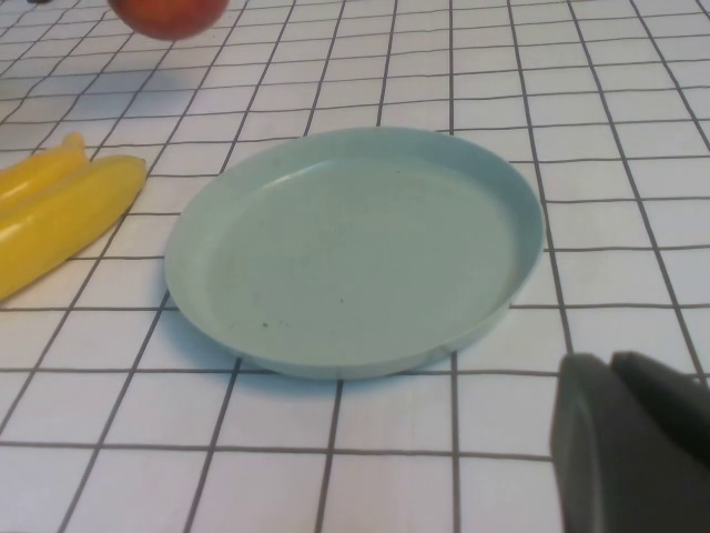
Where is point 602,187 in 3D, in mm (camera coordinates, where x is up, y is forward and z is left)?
(53, 379, -140)

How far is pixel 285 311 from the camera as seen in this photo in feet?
1.067

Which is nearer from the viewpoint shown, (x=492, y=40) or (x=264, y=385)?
(x=264, y=385)

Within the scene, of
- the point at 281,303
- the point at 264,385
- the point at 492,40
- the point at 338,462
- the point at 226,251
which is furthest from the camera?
the point at 492,40

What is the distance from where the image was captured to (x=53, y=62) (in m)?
0.598

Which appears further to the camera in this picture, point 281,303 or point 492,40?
point 492,40

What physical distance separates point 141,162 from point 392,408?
236 millimetres

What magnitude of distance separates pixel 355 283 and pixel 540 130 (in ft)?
0.594

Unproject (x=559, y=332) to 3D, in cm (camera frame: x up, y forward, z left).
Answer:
(-2.3, 30.1, -9.2)

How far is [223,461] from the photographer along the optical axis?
26.9 centimetres

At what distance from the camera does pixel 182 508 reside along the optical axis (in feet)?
0.840

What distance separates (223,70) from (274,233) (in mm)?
234

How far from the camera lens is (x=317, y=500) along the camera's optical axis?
25.2cm

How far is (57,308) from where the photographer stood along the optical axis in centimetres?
35.2

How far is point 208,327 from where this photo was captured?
315 mm

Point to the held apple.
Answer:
(166,14)

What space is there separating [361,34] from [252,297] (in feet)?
1.062

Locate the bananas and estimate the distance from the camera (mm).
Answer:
(56,211), 361 mm

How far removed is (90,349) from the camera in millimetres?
326
